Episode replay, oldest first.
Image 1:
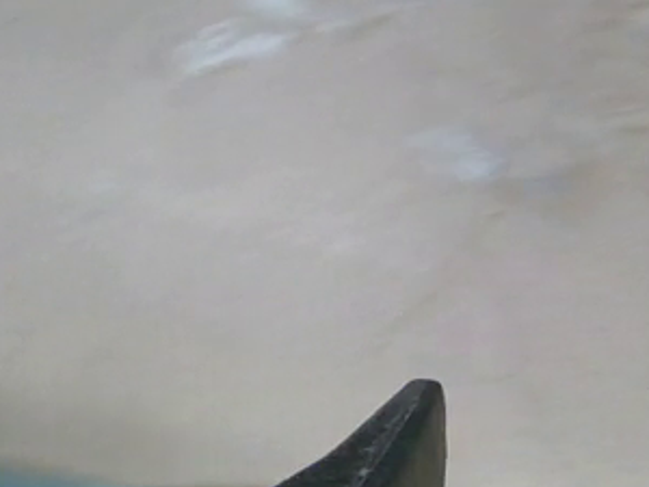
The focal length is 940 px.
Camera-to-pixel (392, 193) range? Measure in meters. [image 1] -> That's 0.277 m.
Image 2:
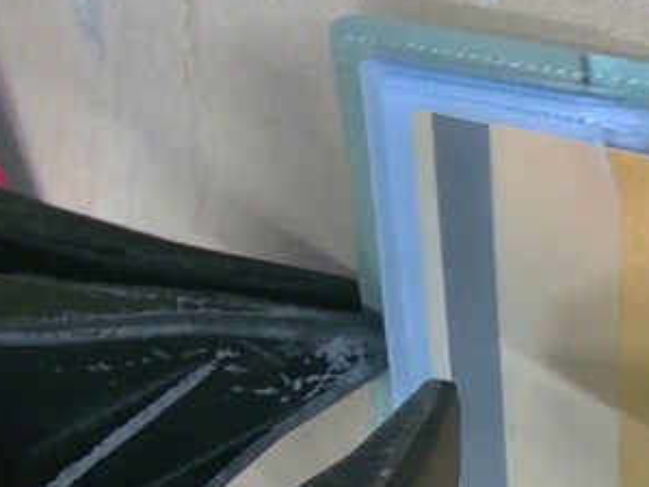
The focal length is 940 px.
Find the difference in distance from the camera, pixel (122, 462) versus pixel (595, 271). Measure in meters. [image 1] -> Pixel (122, 462) sits 0.043 m further back.
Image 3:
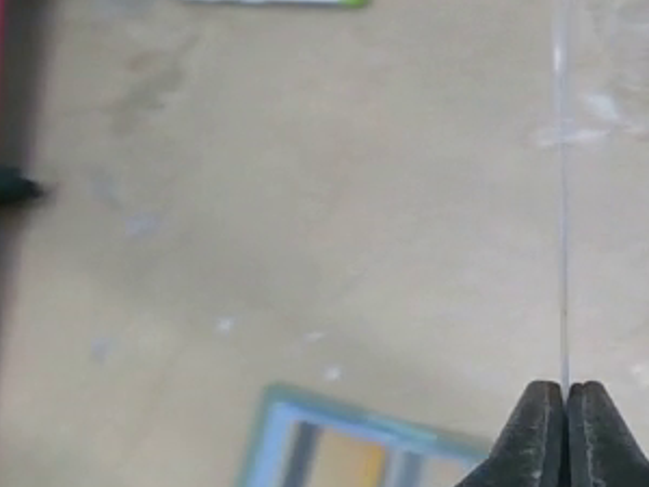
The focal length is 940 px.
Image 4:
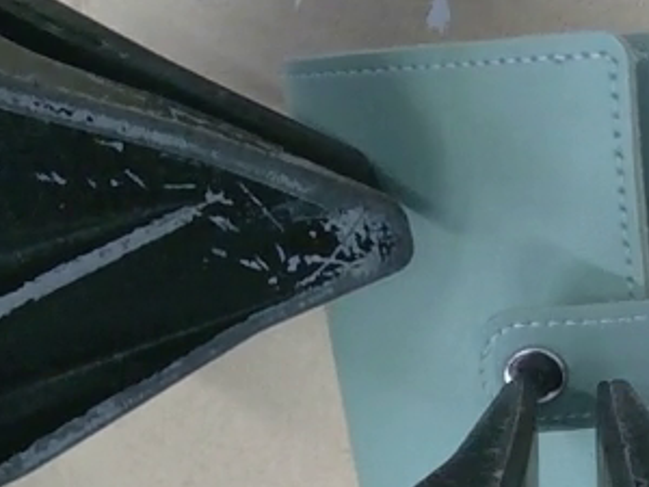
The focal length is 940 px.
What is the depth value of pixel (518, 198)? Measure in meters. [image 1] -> The camera is 0.266 m from pixel (518, 198).
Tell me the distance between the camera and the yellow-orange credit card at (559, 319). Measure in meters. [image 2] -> About 0.154 m from the camera.
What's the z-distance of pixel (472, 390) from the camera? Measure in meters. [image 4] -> Pixel (472, 390) sits about 0.178 m away.
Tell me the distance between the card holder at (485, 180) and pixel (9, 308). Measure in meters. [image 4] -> My estimate is 0.073 m.
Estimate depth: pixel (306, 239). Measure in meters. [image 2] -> Roughly 0.227 m from the viewpoint.
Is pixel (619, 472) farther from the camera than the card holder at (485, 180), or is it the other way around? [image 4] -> The card holder at (485, 180), by depth.
